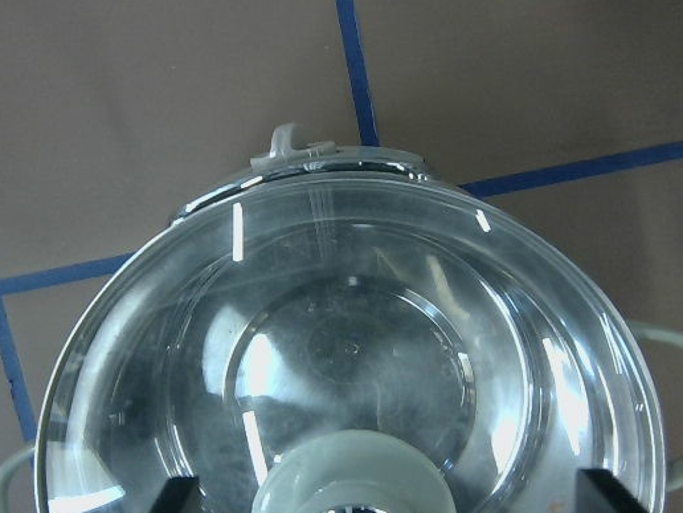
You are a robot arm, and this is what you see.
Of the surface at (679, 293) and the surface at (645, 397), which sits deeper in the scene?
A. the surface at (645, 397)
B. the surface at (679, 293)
B
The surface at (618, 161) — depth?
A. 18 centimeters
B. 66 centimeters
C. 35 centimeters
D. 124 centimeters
C
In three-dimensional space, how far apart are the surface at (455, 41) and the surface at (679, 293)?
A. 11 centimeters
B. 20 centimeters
B
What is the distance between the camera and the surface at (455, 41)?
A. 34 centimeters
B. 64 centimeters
A
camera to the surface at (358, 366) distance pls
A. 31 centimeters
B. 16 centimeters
A
